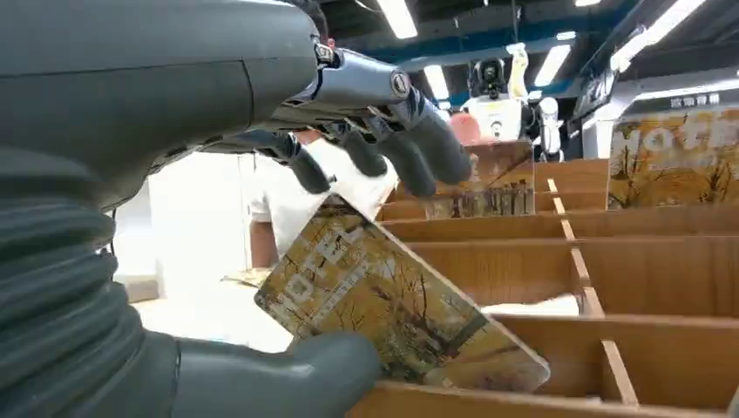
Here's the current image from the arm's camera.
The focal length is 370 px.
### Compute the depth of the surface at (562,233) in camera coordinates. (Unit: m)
0.151

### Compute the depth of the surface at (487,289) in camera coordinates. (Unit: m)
0.147

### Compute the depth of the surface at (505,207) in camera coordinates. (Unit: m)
0.163

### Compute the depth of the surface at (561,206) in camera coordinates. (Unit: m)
0.161

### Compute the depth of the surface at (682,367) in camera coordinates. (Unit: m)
0.094

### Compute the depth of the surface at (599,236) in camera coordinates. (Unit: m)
0.149

